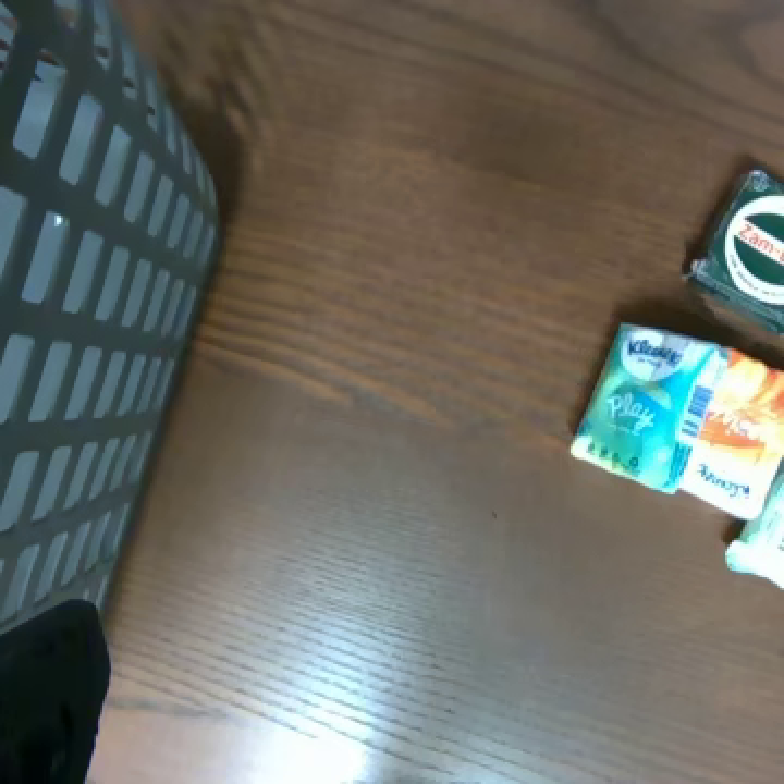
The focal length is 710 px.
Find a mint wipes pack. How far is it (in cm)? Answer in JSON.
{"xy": [660, 373], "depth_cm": 34.2}
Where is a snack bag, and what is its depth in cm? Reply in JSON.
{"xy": [763, 399], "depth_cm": 35.1}
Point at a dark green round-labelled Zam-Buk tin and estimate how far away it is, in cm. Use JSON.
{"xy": [780, 238], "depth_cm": 35.9}
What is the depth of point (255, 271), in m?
0.387
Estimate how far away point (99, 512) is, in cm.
31.0
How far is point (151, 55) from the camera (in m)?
0.391
